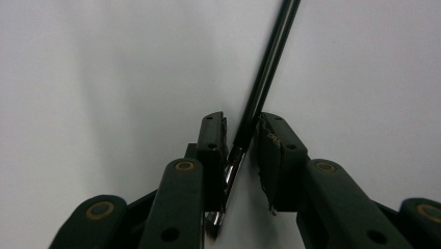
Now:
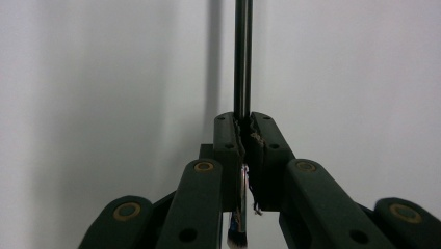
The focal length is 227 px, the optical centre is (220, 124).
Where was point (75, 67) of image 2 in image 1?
[107, 59]
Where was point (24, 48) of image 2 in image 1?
[59, 59]
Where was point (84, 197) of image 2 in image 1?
hidden
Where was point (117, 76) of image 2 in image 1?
[148, 49]
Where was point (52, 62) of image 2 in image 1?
[85, 63]
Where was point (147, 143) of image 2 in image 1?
[205, 113]
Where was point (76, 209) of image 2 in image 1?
hidden
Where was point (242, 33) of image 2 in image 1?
moved
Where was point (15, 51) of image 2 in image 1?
[53, 66]
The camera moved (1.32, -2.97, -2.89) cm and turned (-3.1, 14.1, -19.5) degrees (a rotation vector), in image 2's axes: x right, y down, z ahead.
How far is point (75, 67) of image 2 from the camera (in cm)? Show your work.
Same point in image 1: (107, 59)
Lens distortion: small
Without the rotation = (107, 59) rotated by (3.1, -14.1, 19.5) degrees = (62, -17)
Shift in y = -17 − 67 = -84 px
Pixels from centre = -17 − 124 = -141 px
Depth = (focal length × move down − pixels from centre × move ahead) / shift = (227 × (-2.97) − (-141) × (-2.89)) / (-84) = (-674.19 − 407.49) / (-84) = -1081.68 / (-84) = 12.9 cm
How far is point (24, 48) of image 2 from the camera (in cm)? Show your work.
Same point in image 1: (59, 59)
Lens distortion: small
Without the rotation = (59, 59) rotated by (3.1, -14.1, 19.5) degrees = (-4, -46)
Shift in y = -46 − 48 = -94 px
Pixels from centre = -46 − 124 = -170 px
Depth = (focal length × move down − pixels from centre × move ahead) / shift = (227 × (-2.97) − (-170) × (-2.89)) / (-94) = (-674.19 − 491.3) / (-94) = -1165.49 / (-94) = 12.4 cm
